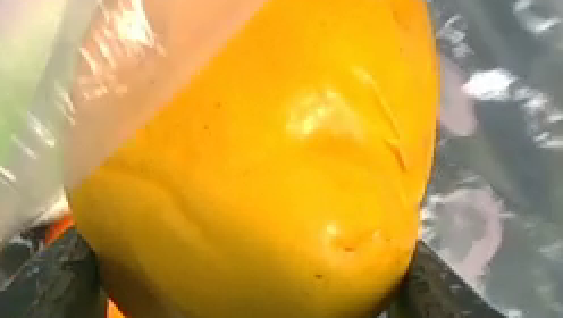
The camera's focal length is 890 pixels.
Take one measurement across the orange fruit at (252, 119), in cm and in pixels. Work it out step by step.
True size ≈ 5.2 cm
Edges: (73, 84), (432, 155)
Apparent size = sqrt((432 - 73)^2 + (155 - 84)^2) = 366 px
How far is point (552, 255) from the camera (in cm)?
40.8
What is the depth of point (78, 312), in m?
0.116
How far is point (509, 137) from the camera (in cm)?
41.5
